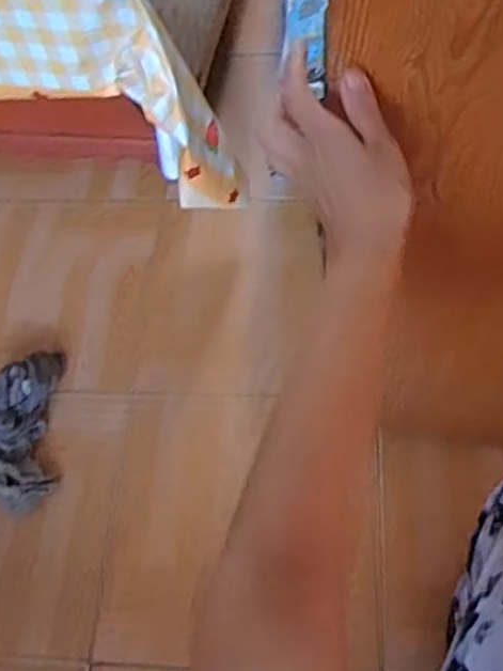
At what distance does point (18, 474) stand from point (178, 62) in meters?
0.645

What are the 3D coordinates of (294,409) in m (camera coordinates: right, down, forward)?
(0.026, 0.044, 0.424)

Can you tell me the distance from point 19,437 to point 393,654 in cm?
62.3

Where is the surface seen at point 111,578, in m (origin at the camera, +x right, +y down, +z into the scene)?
(-0.197, 0.341, 1.005)

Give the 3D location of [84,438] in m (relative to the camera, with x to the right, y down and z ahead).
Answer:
(-0.260, 0.159, 1.103)

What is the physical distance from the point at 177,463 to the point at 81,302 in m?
0.332

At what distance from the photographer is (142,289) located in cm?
124.6

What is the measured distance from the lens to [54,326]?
1.189 meters

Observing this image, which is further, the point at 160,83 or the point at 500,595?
the point at 160,83

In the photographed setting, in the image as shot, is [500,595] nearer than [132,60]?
Yes

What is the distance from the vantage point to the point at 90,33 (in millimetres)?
897

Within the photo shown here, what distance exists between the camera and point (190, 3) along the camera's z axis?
1075 millimetres

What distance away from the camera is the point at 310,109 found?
1.576 feet

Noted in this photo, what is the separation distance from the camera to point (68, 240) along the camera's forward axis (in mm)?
1306

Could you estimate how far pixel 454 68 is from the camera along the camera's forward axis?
0.463 m

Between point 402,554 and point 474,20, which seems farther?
point 402,554

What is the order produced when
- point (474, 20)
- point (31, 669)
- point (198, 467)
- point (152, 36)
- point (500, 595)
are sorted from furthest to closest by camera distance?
point (198, 467) > point (31, 669) > point (152, 36) > point (500, 595) > point (474, 20)

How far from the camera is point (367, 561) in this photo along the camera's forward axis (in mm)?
982

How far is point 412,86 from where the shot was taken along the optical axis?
1.583 ft

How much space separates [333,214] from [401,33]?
0.124m

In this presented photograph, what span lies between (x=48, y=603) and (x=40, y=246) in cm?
63.4

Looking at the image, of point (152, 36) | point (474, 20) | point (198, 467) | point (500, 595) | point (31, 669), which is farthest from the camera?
point (198, 467)

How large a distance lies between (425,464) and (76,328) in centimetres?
61.1
